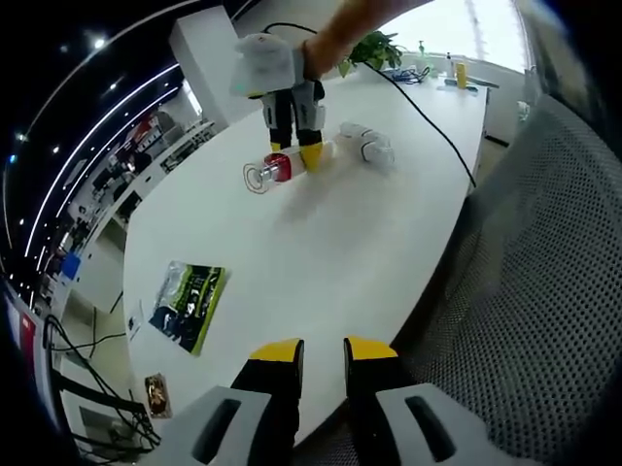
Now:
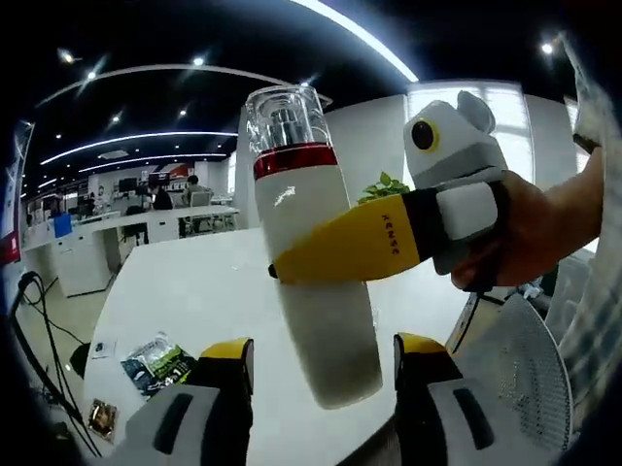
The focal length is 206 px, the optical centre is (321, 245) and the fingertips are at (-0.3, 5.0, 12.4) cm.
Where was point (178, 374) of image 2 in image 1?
[196, 293]
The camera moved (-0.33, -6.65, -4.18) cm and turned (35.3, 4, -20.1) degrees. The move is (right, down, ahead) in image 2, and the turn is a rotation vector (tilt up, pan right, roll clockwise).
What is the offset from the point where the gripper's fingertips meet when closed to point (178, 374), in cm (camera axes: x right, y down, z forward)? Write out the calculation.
In image 1: (196, 293)
Lens distortion: too large to triangulate
Depth ~ 19.8 cm
Right of the camera ~ -20.6 cm
Down from the camera ~ 18.6 cm
From the fingertips = (right, down, depth) - fingertips = (-20.6, 18.6, 19.8) - (-0.3, 5.0, 12.4) = (-20.3, 13.6, 7.4) cm
Is that point where the fingertips would close? no
